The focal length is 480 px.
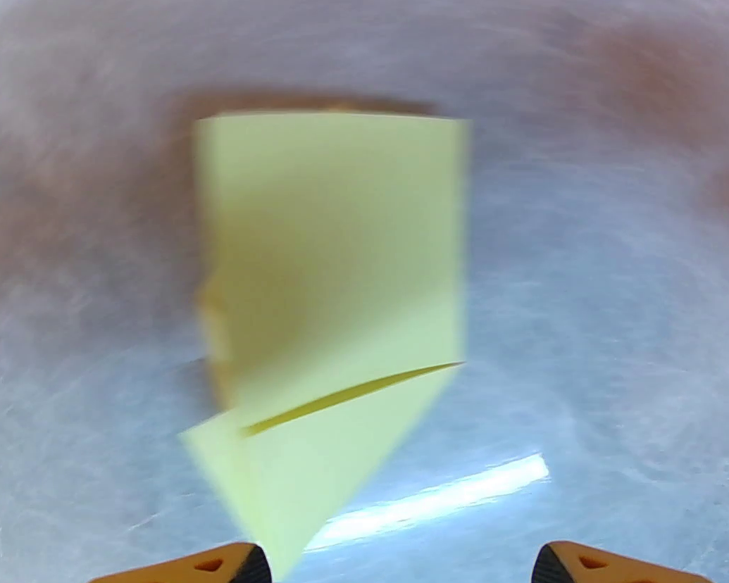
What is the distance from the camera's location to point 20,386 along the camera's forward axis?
0.186m

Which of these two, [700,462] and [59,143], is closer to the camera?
[59,143]

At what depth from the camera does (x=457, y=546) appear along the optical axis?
0.199 m

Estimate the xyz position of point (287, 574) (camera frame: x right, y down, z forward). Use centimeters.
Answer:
(-3.9, 13.4, 19.4)

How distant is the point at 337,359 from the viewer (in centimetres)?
19.4

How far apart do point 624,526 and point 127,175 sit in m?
0.307

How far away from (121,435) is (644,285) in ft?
0.856

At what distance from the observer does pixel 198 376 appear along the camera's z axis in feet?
0.630

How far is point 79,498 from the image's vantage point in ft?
0.617

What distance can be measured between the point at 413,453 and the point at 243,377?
0.080 metres

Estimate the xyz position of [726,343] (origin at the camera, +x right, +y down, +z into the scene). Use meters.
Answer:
(0.206, 0.026, 0.208)

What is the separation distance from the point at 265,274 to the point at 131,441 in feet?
0.331

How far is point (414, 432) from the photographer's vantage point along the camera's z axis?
19.8cm

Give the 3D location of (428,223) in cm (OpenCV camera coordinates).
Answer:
(2.7, -2.9, 19.7)

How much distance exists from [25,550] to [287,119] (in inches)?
10.93

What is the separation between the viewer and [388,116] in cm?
19.5

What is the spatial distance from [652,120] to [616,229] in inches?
2.75

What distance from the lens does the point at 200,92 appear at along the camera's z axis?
0.623 feet

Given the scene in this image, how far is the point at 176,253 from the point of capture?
190 mm
